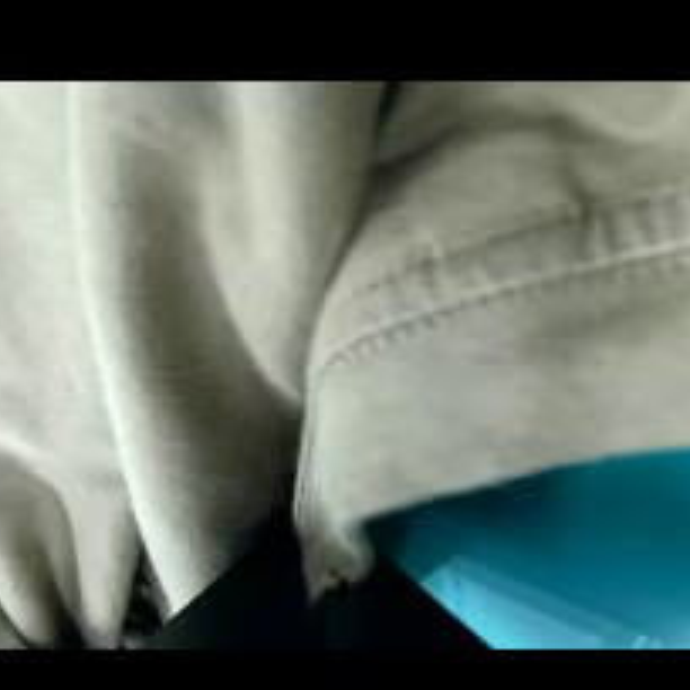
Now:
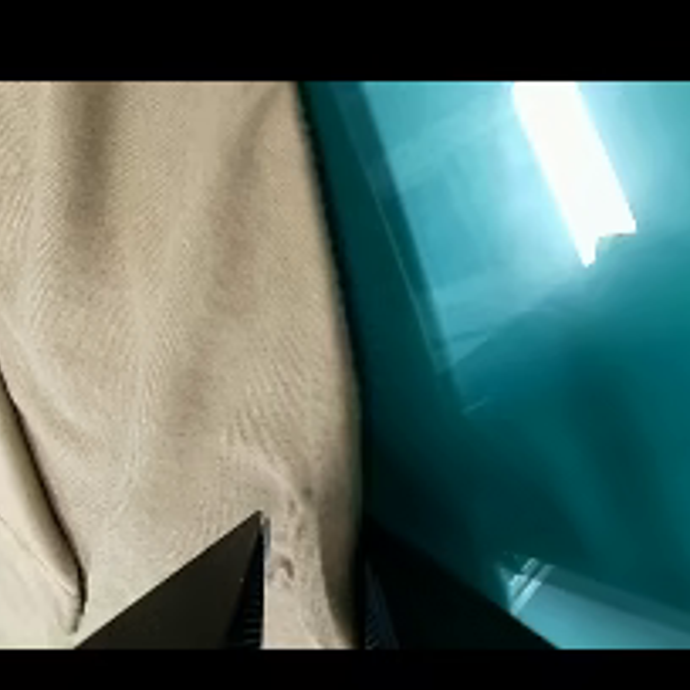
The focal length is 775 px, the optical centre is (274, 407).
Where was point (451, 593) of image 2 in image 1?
on the gripper
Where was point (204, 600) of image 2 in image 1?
on the gripper
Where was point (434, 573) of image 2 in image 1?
on the gripper
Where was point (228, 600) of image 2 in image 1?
on the gripper
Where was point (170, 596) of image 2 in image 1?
on the gripper
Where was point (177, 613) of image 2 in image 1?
on the gripper
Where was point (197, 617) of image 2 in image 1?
on the gripper
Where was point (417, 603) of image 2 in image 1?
on the gripper
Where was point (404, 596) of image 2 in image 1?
on the gripper
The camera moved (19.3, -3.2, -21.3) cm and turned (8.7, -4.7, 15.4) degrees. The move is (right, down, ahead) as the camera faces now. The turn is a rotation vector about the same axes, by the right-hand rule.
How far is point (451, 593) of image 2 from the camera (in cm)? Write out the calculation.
Same point in image 1: it moves with the camera, so can't triangulate
Estimated depth ≈ 14.6 cm
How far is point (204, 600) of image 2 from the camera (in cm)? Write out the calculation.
Same point in image 1: it moves with the camera, so can't triangulate
Estimated depth ≈ 14.6 cm
